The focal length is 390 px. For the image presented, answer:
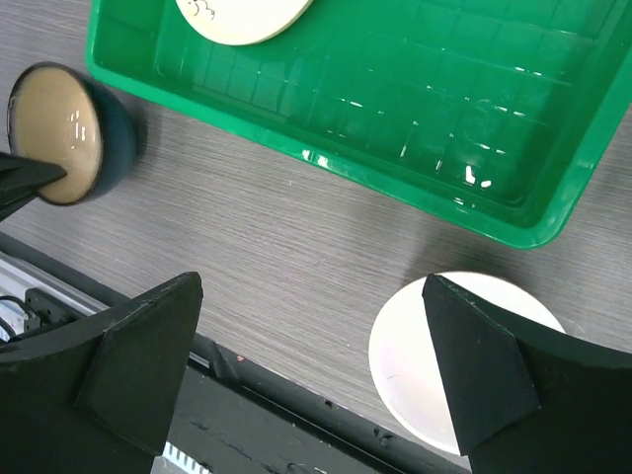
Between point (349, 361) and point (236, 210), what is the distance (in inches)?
6.48

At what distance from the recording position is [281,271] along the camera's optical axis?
0.339m

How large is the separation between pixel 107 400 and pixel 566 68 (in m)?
0.283

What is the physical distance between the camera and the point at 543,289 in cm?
25.6

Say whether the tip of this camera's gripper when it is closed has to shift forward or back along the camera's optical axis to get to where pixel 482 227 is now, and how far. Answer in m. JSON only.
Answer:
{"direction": "forward", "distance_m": 0.061}

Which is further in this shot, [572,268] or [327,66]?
[327,66]

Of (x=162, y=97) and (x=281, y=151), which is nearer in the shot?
(x=281, y=151)

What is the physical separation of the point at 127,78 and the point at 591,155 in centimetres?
31.4

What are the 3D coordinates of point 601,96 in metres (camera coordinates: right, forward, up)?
(0.138, 0.186, 0.068)

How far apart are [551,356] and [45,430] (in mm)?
91

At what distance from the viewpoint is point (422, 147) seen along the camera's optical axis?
275 mm

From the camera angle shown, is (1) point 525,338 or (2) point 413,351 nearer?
(1) point 525,338

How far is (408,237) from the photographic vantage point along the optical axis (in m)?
0.289

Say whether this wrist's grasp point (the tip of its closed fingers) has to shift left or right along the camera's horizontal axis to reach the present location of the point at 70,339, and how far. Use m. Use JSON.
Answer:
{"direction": "left", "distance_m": 0.050}

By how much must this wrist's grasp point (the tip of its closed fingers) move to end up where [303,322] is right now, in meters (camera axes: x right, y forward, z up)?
(-0.009, 0.189, -0.057)

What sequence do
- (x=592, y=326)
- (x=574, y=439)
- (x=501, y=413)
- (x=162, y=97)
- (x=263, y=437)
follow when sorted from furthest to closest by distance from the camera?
(x=263, y=437)
(x=162, y=97)
(x=592, y=326)
(x=501, y=413)
(x=574, y=439)

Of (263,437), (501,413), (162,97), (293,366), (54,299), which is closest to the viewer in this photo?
(501,413)

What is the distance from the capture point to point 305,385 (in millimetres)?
346

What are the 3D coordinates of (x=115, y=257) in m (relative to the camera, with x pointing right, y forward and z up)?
(-0.224, 0.426, -0.023)

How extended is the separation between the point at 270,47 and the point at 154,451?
0.967 ft

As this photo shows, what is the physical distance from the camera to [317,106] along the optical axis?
0.992 feet

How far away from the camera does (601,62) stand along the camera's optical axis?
21.6cm

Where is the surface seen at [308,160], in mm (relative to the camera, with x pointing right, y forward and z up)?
(-6, 246, 48)

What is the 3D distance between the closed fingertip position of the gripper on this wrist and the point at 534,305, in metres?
0.133

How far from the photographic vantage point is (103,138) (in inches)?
12.66

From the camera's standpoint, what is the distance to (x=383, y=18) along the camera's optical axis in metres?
0.272

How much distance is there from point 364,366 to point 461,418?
215 millimetres
